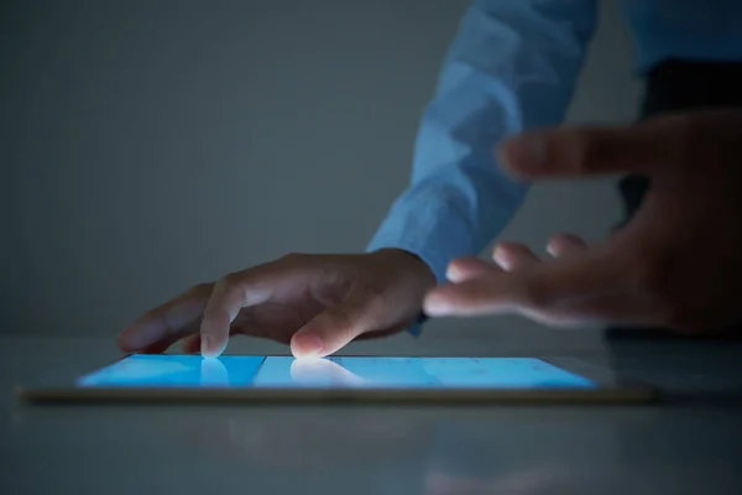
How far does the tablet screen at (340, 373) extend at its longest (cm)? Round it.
20
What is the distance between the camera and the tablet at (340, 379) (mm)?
405
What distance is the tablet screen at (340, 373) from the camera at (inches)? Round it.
17
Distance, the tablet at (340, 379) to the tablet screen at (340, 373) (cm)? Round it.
2
